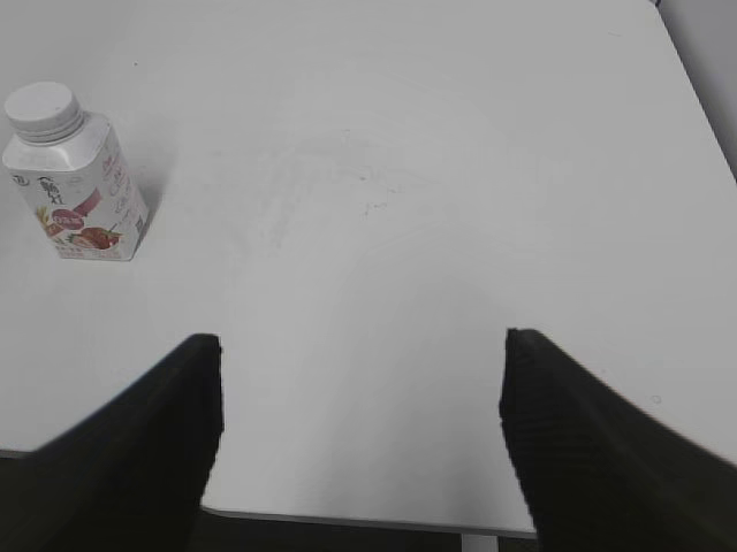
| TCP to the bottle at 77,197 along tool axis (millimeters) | 250 |
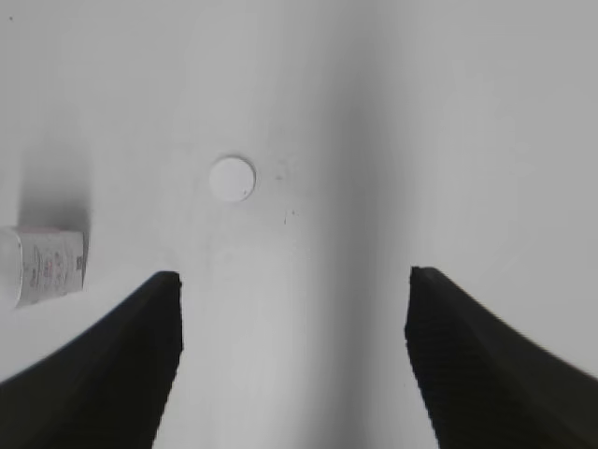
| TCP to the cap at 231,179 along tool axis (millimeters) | 266 |
